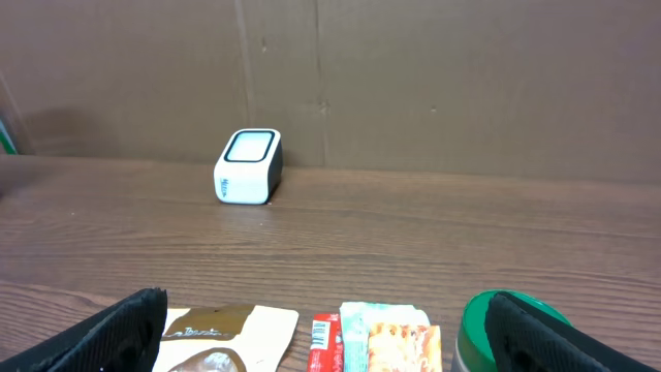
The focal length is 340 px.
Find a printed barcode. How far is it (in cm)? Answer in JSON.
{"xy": [320, 326], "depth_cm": 30.5}
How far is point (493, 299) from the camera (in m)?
0.09
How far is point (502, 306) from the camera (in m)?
0.09
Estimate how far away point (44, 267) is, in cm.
41.2
